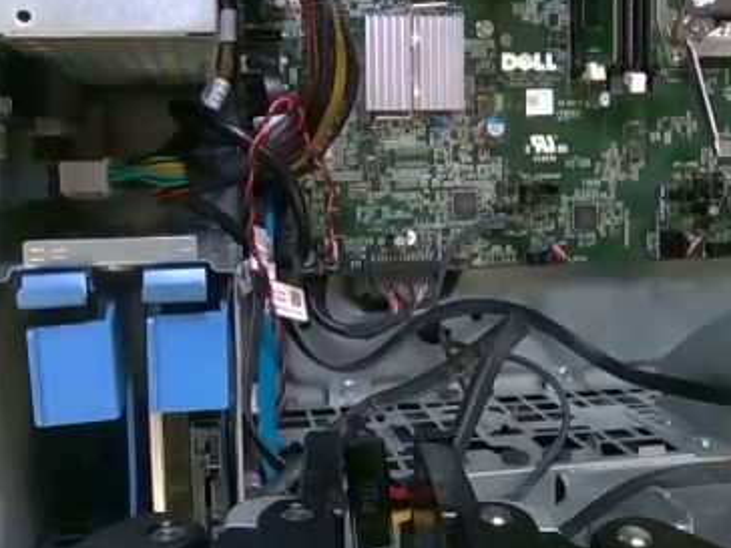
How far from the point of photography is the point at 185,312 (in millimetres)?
208

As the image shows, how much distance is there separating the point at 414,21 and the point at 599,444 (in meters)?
0.188

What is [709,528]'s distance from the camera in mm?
315

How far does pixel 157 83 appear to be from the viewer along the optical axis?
0.301 metres

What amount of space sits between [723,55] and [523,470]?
0.695 feet

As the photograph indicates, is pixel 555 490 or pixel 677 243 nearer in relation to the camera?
pixel 555 490

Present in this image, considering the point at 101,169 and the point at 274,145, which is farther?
the point at 274,145

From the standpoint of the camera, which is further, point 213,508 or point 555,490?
point 555,490

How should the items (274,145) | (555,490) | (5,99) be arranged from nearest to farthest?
(5,99) → (274,145) → (555,490)

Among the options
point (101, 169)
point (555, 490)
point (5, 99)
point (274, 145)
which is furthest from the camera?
point (555, 490)

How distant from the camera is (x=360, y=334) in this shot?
35.2cm

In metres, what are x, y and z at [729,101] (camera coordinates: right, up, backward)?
(0.172, 0.082, -0.382)

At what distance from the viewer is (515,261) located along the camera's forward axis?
370 millimetres

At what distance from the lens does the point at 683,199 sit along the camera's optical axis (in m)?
0.381

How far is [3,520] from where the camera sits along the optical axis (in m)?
0.231

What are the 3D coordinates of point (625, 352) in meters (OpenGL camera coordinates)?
(0.126, -0.038, -0.400)

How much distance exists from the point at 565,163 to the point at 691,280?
0.309 feet

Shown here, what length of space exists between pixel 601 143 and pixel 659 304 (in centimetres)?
8.9

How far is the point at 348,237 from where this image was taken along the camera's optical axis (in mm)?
351

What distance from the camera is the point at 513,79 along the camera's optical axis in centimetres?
35.7

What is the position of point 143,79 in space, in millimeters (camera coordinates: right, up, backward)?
(-84, 73, -292)

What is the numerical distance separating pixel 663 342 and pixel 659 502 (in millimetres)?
164
